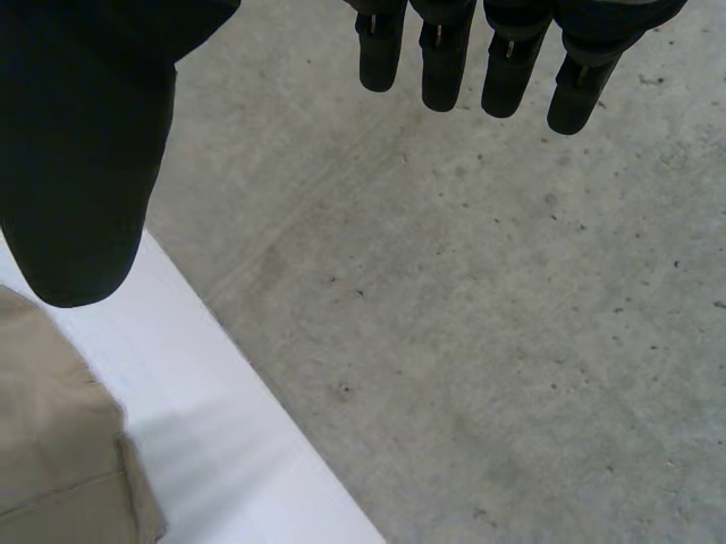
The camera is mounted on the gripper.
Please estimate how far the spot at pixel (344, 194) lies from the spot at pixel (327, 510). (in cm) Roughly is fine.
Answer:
around 36 cm
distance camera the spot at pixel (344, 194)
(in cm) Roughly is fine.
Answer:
around 56 cm
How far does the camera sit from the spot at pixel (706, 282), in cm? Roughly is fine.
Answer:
around 46 cm
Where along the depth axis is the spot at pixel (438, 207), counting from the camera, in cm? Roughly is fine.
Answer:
around 53 cm
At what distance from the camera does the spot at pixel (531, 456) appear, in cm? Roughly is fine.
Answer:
around 49 cm
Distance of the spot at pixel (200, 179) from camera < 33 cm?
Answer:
no
